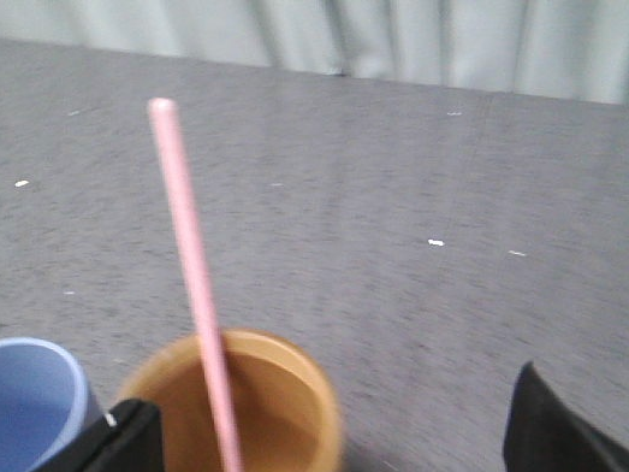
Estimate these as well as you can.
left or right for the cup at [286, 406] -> left
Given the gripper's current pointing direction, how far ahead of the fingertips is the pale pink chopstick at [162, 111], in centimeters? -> 12 centimeters
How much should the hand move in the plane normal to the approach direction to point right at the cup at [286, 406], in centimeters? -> left 2 centimeters; down 7 centimeters
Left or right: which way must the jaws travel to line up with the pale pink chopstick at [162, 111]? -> left
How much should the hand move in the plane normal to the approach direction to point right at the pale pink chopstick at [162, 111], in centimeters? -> left 6 centimeters; up 5 centimeters
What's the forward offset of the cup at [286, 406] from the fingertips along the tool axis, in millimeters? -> 117 millimeters
